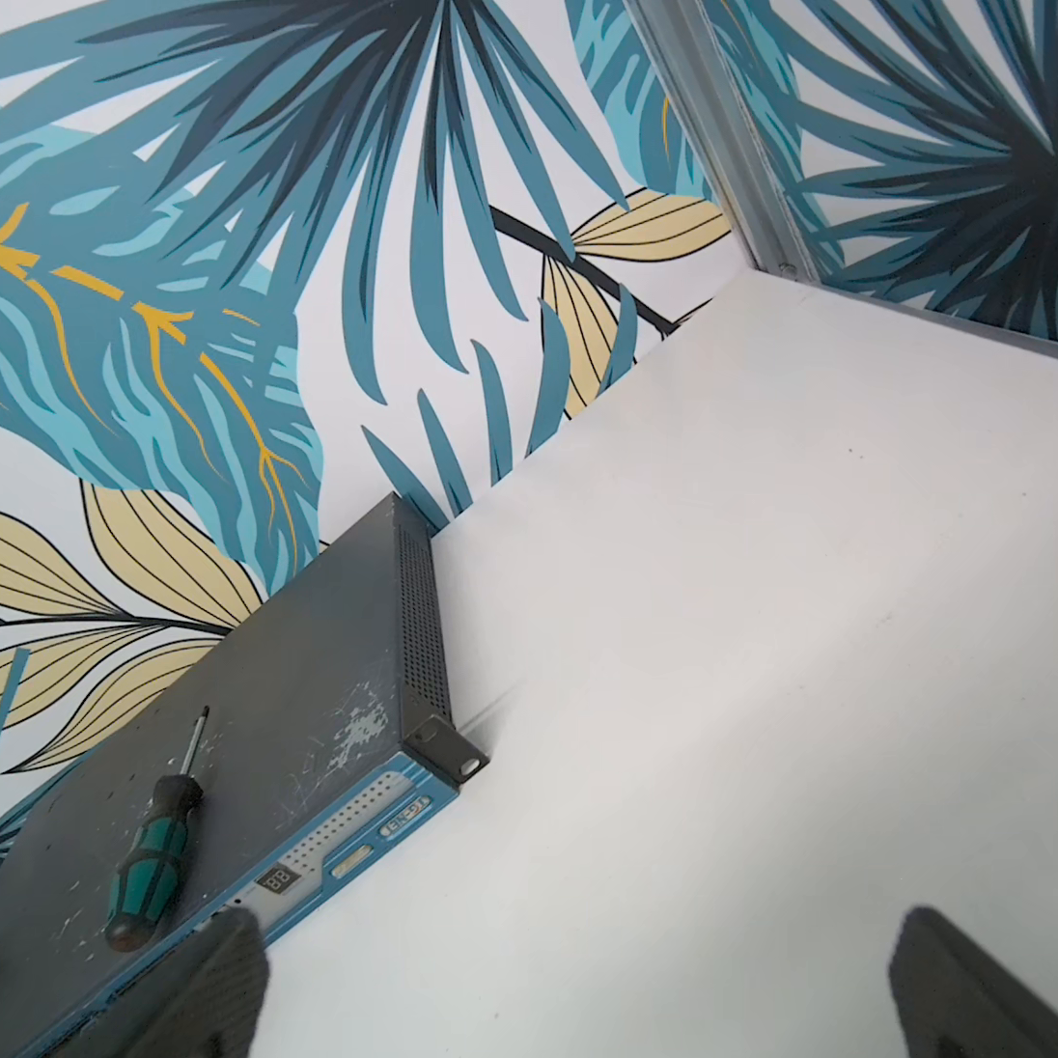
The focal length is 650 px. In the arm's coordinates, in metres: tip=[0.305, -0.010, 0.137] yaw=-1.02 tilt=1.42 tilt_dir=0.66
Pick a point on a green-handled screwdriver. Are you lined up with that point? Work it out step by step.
Green-handled screwdriver: pixel (149, 875)
Going straight down, the gripper lands: below the image
Offset right in the image ≈ -0.302 m
Offset up in the image ≈ 0.129 m
Image right, in the arm's axes = (cos(yaw), sin(yaw)) = (cos(-1.02), sin(-1.02)) = (0.523, -0.852)
Image up, in the arm's axes = (-sin(yaw), cos(yaw)) = (0.852, 0.523)
Move = offset right × image right + offset up × image up = -0.302 × (0.523, -0.852) + 0.129 × (0.852, 0.523) = (-0.048, 0.325) m
New position = tip + move = (0.305, -0.010) + (-0.048, 0.325) = (0.257, 0.315) m
Distance to move = √((-0.048)² + 0.325²) = 0.329 m
Lined up (within 0.02 m)? 0.329 ≥ 0.02, so no
